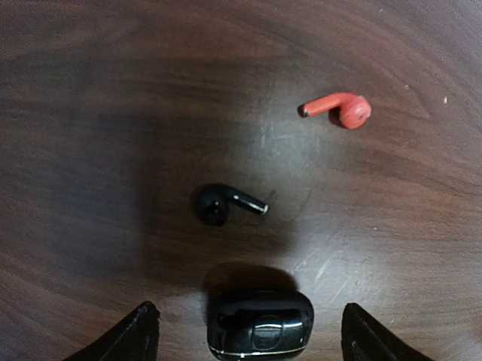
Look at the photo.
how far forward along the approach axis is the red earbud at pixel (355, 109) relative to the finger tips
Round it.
5 cm or so.
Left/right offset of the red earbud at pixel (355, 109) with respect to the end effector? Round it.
Around 5 cm to the right.
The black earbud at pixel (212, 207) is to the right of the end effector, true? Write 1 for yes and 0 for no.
0
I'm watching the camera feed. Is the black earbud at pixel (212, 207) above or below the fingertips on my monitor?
In the picture, the black earbud at pixel (212, 207) is above the fingertips.
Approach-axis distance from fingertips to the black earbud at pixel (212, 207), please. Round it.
About 3 cm along the axis.
